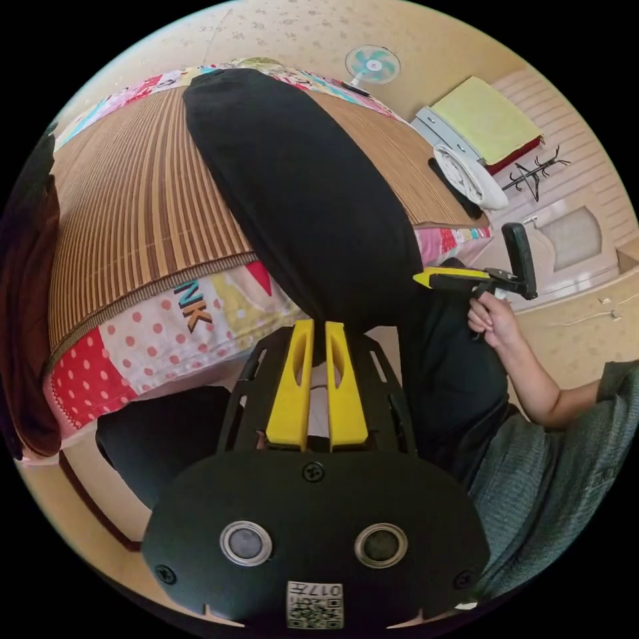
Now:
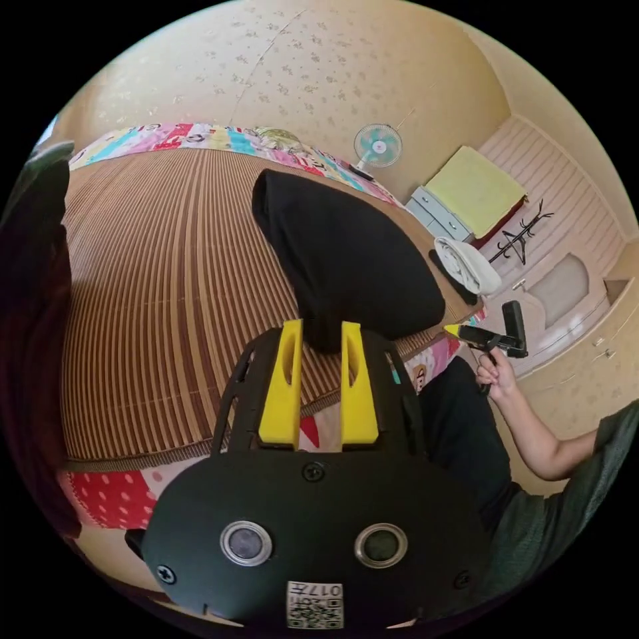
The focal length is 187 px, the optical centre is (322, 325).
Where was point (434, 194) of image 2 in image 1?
[441, 115]
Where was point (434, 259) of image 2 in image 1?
[434, 167]
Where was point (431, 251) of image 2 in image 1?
[430, 160]
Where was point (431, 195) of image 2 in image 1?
[438, 116]
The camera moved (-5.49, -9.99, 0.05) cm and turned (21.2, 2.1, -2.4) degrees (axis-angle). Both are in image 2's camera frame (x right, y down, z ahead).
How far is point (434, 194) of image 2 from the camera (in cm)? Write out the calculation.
Match in image 1: (441, 115)
Lens distortion: too large to triangulate
Estimated depth ≈ 173.9 cm
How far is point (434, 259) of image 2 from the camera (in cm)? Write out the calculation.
Match in image 1: (434, 167)
Lens distortion: too large to triangulate
Estimated depth ≈ 76.1 cm
